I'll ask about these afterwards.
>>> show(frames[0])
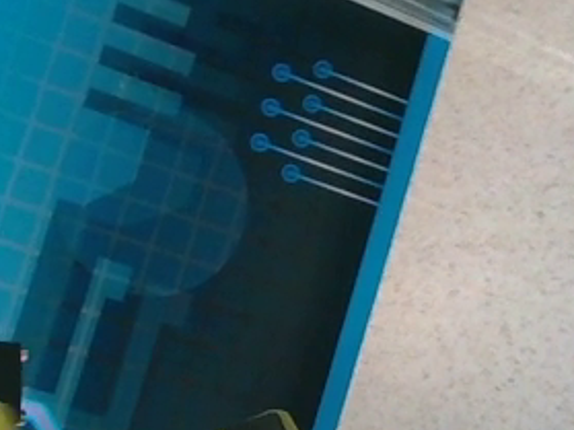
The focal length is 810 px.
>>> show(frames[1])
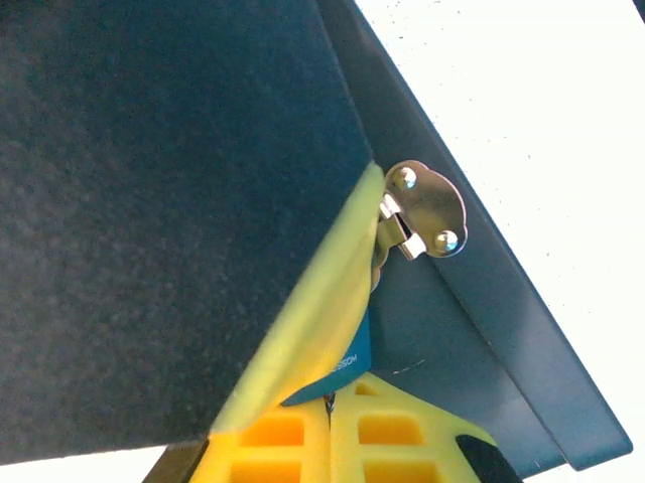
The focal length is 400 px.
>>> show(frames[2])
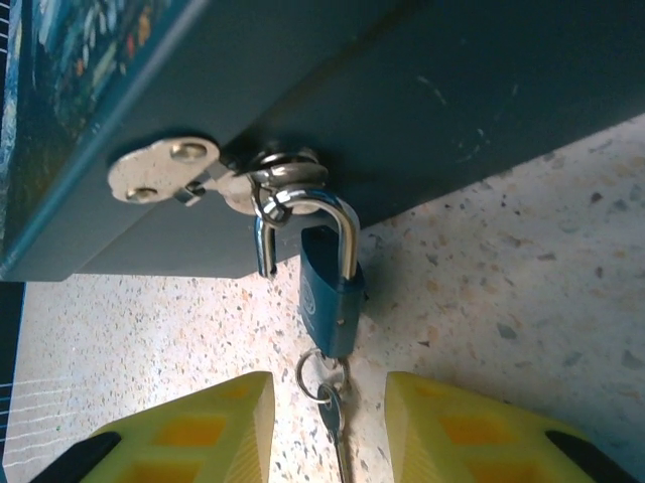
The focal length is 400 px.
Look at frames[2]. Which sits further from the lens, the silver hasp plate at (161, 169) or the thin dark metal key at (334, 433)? The thin dark metal key
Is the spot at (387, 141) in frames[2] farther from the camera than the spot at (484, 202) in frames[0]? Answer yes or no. No
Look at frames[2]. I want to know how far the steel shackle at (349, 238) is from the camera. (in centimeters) 7.7 cm
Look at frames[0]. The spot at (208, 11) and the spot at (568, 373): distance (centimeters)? 50.4 cm
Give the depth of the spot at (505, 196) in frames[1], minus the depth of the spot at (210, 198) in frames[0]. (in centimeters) -50.8 cm
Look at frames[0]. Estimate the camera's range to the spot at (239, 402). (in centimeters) 77.3 cm
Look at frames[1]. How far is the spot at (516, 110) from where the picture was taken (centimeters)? 28.0 cm
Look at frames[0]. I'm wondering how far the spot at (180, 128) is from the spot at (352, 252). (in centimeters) 21.2 cm
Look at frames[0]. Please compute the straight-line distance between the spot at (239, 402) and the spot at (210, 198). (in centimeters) 20.0 cm
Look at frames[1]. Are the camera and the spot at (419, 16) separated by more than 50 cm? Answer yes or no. No
